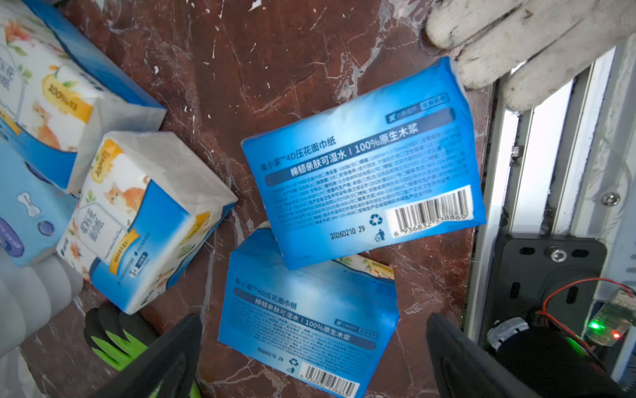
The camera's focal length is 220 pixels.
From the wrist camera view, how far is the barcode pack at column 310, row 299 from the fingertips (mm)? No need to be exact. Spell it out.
Sixty-seven millimetres.
